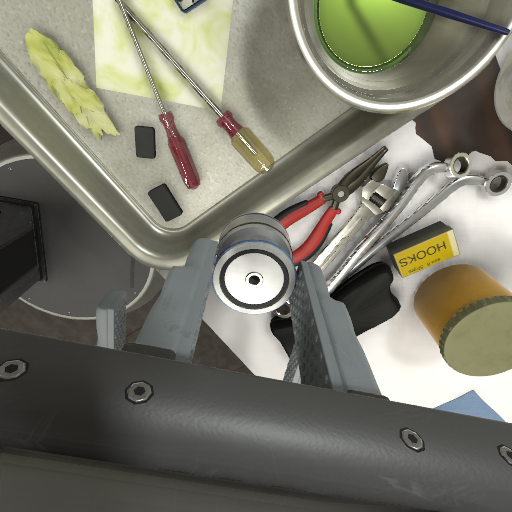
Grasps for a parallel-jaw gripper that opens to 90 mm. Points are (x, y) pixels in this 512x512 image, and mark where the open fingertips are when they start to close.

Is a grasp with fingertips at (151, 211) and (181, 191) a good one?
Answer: Yes

